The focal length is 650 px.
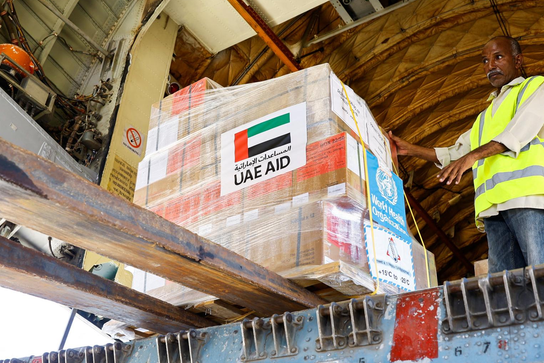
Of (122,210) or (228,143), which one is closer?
(122,210)

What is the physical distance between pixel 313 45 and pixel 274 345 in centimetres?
651

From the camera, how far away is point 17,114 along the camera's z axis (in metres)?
6.42

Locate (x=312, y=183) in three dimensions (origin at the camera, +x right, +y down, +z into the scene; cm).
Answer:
(20, 1, 330)

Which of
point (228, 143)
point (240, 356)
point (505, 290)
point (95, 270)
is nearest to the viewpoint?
point (505, 290)

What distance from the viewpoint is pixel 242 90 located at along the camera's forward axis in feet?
13.0

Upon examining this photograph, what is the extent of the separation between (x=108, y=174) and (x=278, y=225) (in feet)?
14.7

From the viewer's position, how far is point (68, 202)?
2.27 meters

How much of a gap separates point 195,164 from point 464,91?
6.82 m

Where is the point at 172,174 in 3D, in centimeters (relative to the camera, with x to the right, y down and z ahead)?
(-62, -4, 403)

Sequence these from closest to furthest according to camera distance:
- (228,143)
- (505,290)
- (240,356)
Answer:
(505,290)
(240,356)
(228,143)

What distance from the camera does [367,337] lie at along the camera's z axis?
8.88 feet

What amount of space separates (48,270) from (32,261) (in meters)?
0.09

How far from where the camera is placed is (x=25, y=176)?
2.14 metres

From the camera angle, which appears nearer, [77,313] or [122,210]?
[122,210]

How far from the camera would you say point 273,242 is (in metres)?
3.28

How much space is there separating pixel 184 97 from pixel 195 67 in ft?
16.4

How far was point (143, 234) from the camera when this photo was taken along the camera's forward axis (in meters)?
2.50

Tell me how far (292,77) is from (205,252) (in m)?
1.39

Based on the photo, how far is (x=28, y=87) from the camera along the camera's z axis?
718 centimetres

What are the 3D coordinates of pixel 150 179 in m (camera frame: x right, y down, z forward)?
(-0.79, -0.01, 4.18)

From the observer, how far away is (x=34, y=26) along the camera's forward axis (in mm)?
8030

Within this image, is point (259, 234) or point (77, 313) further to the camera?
point (77, 313)
